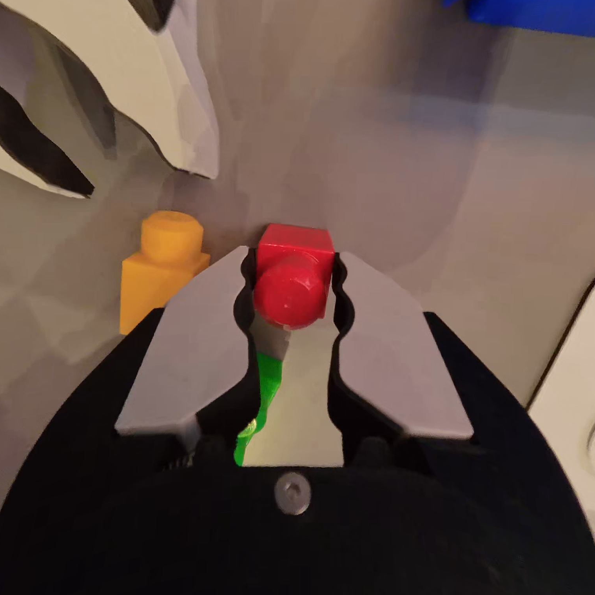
In this image, the depth of the spot at (3, 98) is roughly 95 millimeters.
Checking the spot at (548, 230) against the spot at (95, 84), the farther from the camera turns out to be the spot at (548, 230).
In the real scene, the spot at (548, 230) and the spot at (354, 45) are separated by 130 millimeters, point to point.
The distance from the camera to the spot at (317, 170) minus the distance to the spot at (120, 345) comes out to 65 millimeters.
Measured from the camera, the spot at (354, 45) is 125 millimeters away.
The spot at (329, 227) appears at a camera distance of 159 millimeters.
The 3D distance between the spot at (317, 170) and the spot at (3, 98) comes to 117 millimeters.
